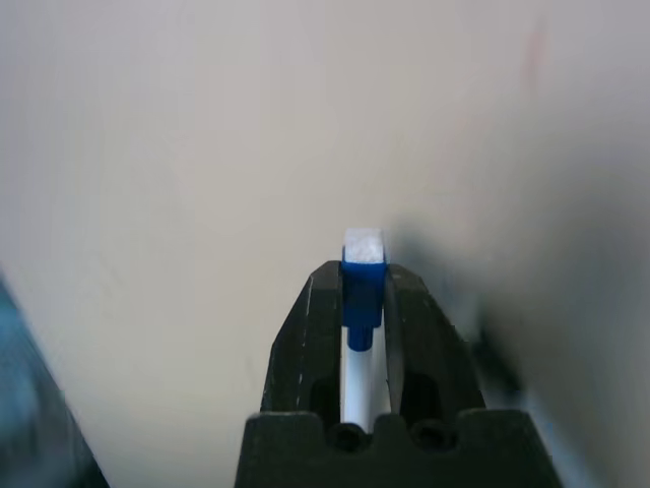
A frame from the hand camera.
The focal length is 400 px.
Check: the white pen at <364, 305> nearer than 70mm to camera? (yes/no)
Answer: No.
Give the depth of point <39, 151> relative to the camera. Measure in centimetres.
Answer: Around 17.4cm.
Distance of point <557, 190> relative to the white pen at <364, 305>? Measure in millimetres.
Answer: Around 81mm.
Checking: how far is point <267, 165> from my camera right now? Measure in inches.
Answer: Around 6.2in.
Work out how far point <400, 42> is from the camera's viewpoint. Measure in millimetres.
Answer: Around 140mm.
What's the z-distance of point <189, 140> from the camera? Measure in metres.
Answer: Around 0.161m.
